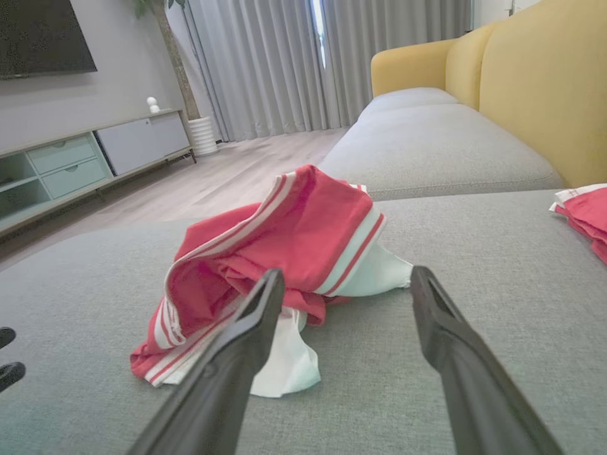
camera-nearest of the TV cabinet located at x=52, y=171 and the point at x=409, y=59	the TV cabinet located at x=52, y=171
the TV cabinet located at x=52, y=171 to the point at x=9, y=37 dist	0.88 m
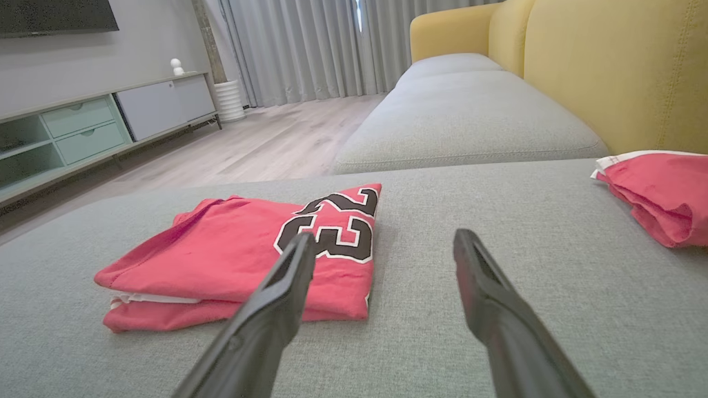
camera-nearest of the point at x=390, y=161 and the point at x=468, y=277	the point at x=468, y=277
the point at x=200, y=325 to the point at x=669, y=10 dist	0.72 m
